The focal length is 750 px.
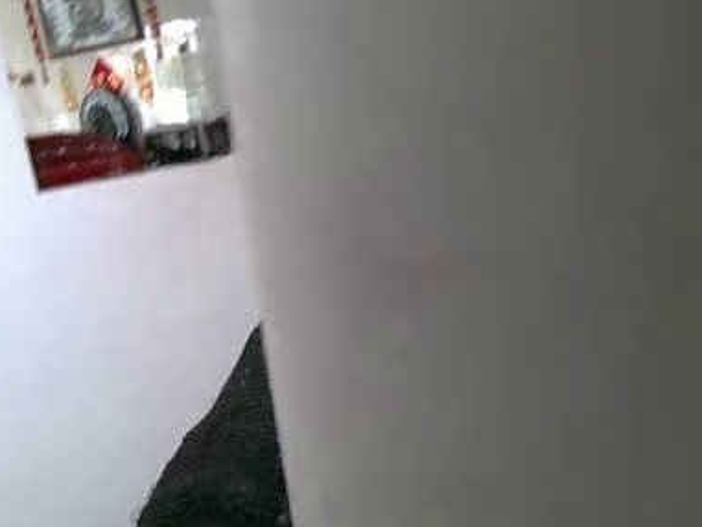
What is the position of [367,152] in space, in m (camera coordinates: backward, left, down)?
(-0.050, -0.001, -0.008)

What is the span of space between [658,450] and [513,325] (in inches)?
0.52

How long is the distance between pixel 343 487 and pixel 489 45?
0.035m

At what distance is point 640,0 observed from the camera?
44 millimetres

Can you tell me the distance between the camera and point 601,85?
0.045m

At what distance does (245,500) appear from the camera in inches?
2.80

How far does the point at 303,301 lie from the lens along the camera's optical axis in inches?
2.20

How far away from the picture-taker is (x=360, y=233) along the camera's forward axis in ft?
0.166

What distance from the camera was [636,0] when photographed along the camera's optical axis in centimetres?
4.4

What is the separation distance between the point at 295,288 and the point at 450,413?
0.59 inches

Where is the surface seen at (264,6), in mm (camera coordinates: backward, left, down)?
(-51, 6, -18)

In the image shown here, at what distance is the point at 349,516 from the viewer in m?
0.060

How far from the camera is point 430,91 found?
0.157 feet

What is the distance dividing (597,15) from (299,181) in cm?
2.3

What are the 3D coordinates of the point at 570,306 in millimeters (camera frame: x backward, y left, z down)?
(-46, -14, 3)

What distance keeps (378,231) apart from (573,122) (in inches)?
0.57

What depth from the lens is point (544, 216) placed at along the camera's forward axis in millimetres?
46
